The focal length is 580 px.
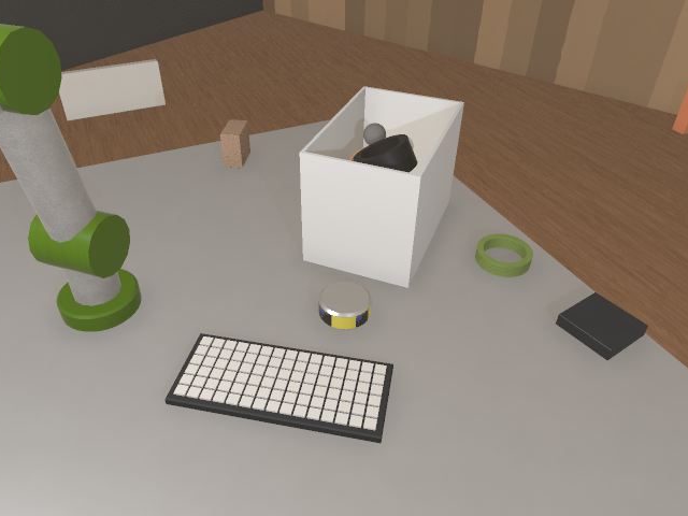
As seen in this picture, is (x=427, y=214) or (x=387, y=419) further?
(x=427, y=214)

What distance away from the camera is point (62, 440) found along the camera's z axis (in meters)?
0.751

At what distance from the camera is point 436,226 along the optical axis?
1.147 m

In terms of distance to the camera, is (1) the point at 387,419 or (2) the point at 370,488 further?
(1) the point at 387,419

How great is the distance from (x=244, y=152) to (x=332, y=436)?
772mm

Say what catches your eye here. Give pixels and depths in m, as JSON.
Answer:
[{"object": "ball", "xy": [374, 133], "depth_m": 1.066}, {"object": "box", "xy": [235, 143], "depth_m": 1.285}]

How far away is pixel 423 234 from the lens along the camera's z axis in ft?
3.328

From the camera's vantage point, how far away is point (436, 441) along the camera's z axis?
763 mm

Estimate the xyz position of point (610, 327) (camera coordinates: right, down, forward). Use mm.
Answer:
(411, 107, 905)

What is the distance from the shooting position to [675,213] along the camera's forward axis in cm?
232.4

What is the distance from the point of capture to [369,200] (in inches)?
36.51

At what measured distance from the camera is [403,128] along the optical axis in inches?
45.62

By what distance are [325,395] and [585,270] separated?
1.512 metres

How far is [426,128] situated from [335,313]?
451 millimetres

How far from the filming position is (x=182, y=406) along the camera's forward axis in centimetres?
79.4

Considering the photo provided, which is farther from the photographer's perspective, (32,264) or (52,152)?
(32,264)

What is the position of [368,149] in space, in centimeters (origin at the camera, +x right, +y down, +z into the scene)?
(4.3, -19.2, 102.8)
